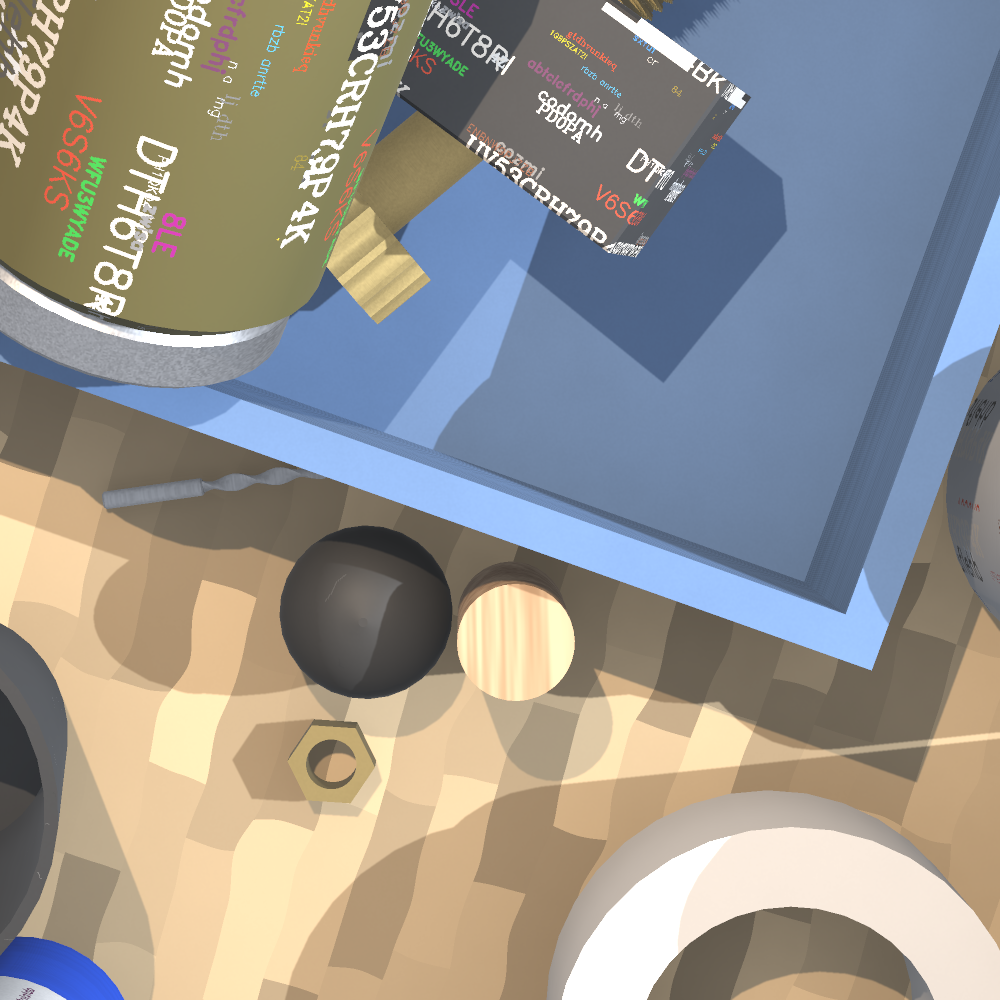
How far does the camera sit from the cylinder at [514, 632]? Use inches.

Approximately 24.0 inches.

From the camera, how far is pixel [608, 991]? Use inches.

Somewhere near 24.6 inches.

How far off is the ball at [366, 612] from whoever took this picture? Use inches.

It's 24.5 inches away.

checking depth order, pixel [97, 86] or pixel [424, 845] nearer the camera?

Pixel [97, 86], I think.

